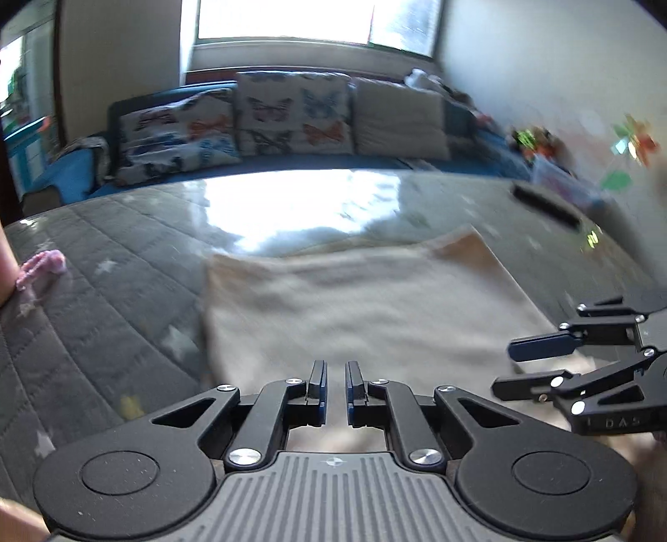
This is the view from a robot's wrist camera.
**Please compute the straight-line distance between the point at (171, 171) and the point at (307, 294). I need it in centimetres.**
129.4

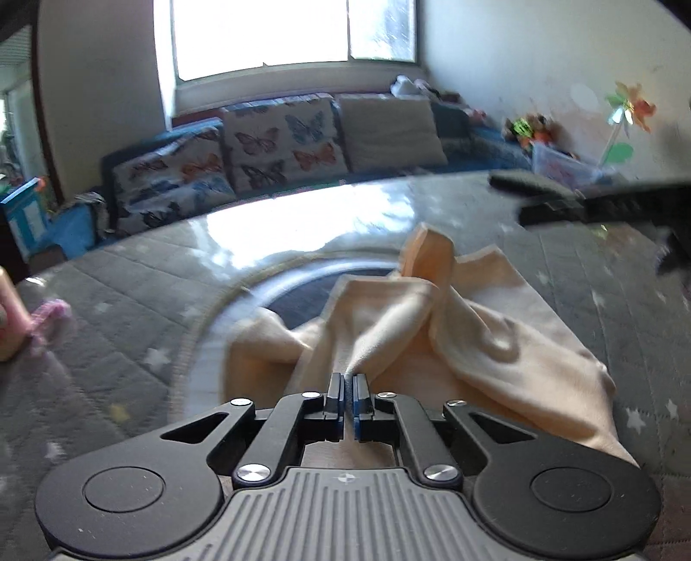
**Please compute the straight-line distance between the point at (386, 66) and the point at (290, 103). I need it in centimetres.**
135.4

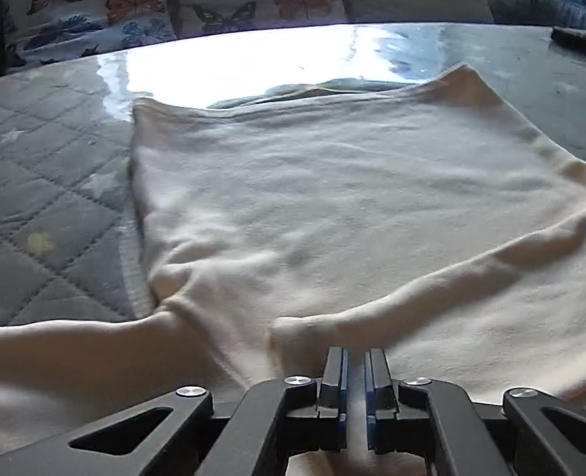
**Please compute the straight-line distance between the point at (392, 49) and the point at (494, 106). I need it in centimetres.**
16.8

